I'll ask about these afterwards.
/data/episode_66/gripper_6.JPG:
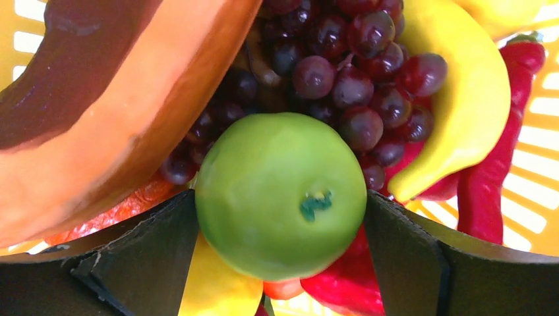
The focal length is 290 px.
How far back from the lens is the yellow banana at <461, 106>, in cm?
13.5
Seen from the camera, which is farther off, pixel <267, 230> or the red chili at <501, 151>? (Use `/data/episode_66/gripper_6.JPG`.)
red chili at <501, 151>
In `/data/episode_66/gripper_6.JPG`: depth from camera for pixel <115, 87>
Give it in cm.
10.0
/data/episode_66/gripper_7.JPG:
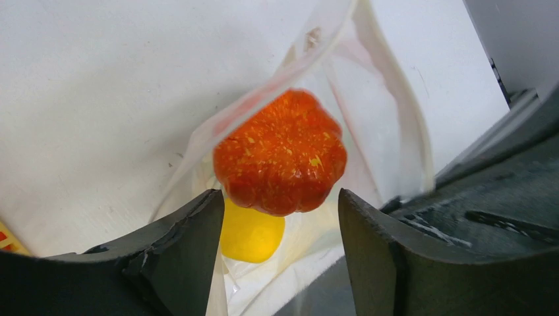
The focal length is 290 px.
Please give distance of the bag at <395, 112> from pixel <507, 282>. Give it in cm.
40.8
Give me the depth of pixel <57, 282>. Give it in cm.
4.4
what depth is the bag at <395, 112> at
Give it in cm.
41.3
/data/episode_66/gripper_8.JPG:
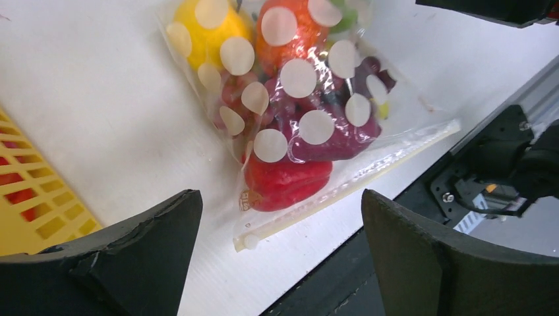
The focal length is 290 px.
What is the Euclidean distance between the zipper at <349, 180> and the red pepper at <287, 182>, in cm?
7.4
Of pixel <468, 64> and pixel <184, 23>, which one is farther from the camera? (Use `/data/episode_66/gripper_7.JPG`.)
pixel <468, 64>
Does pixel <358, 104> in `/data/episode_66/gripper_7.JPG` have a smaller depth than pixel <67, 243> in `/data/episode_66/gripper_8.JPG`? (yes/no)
no
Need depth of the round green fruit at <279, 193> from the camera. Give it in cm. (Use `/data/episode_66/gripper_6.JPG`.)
10.6
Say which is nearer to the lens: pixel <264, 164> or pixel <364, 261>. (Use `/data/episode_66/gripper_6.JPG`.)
pixel <264, 164>
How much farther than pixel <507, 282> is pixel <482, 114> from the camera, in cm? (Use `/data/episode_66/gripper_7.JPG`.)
41.6
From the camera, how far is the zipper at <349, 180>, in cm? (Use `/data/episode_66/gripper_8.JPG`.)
28.9
